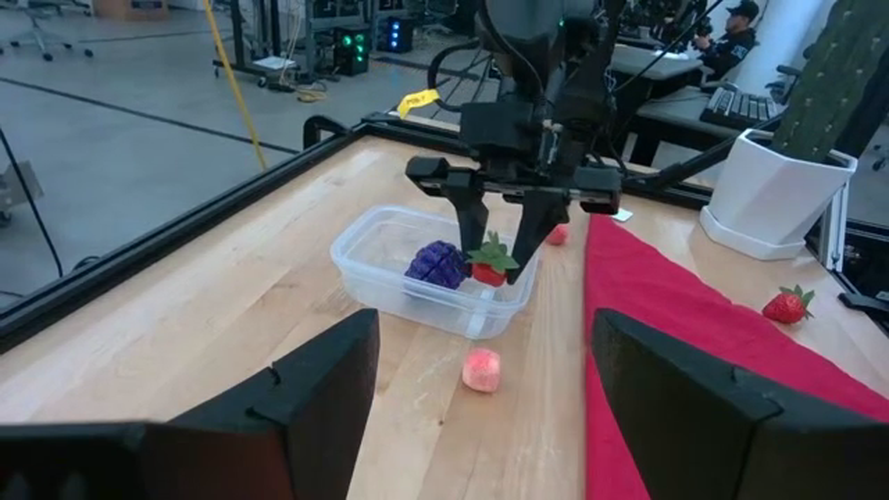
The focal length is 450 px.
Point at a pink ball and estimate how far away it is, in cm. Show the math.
Location: (482, 360)
Edge pixels: (481, 349), (481, 390)
Span in pixels = 390 - 349 = 41 px
True span: about 3.0 cm
Distance from the camera = focal length * true span / span in pixels = 450 * 3.0 / 41 = 32.9 cm
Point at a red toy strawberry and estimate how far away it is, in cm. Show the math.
Location: (785, 310)
Edge pixels: (788, 289), (788, 324)
Span in pixels = 324 - 289 = 35 px
True span: about 3.7 cm
Distance from the camera = focal length * true span / span in pixels = 450 * 3.7 / 35 = 47.6 cm
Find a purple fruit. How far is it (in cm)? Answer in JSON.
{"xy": [436, 268], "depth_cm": 39.8}
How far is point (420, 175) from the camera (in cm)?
39.1
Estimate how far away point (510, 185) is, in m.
0.374
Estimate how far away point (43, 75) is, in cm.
356.2
